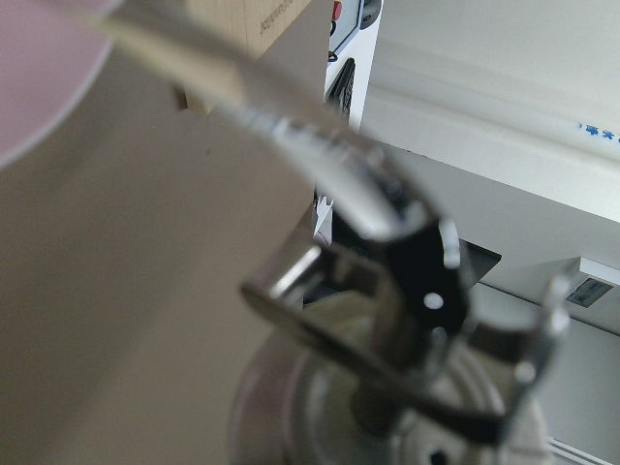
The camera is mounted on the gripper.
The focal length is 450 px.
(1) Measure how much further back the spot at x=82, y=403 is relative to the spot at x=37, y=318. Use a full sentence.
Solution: The camera's distance to the spot at x=82, y=403 is greater than its distance to the spot at x=37, y=318 by 81 mm.
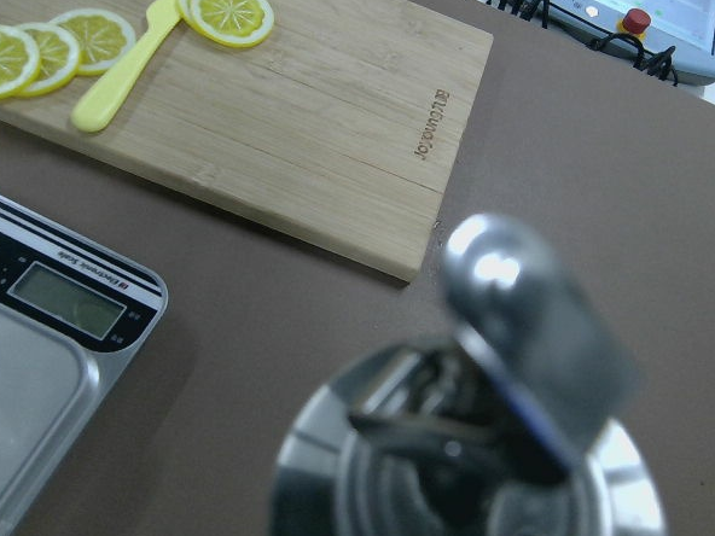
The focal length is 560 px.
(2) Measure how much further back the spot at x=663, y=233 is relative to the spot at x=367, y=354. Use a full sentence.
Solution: The camera's distance to the spot at x=663, y=233 is greater than its distance to the spot at x=367, y=354 by 95 mm.
